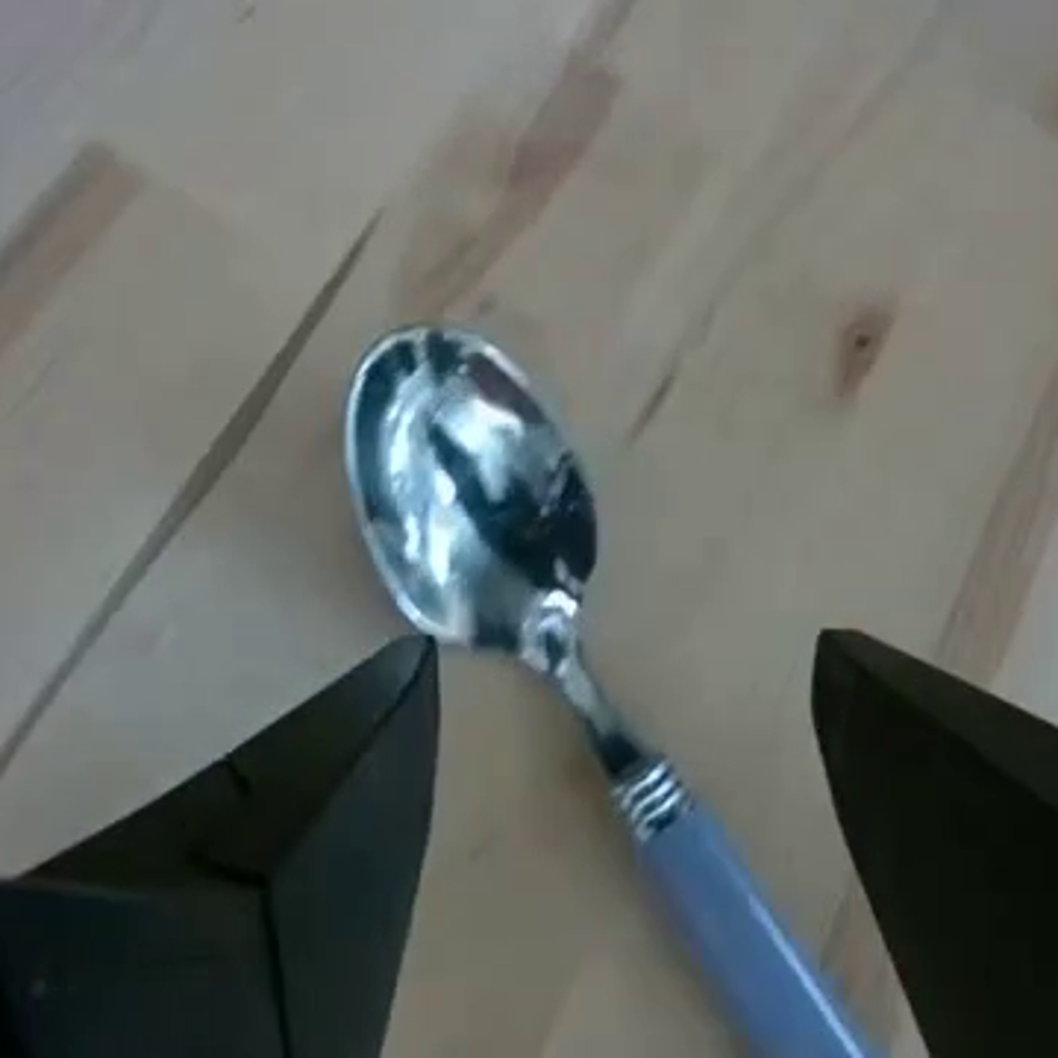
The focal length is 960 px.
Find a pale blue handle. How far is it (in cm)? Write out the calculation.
Pixel: (786, 1015)
Edges: (710, 982), (784, 929)
Size in pixels = sqrt((784 - 710)^2 + (982 - 929)^2) = 91 px
Physical size ≈ 1.4 cm
Depth = focal length * physical size / size in pixels = 960 * 1.4 / 91 = 14.8 cm
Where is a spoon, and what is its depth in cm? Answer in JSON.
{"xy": [474, 501], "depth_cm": 13.7}
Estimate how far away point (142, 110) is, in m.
0.155
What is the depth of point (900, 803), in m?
0.094
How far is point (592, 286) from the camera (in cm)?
16.6
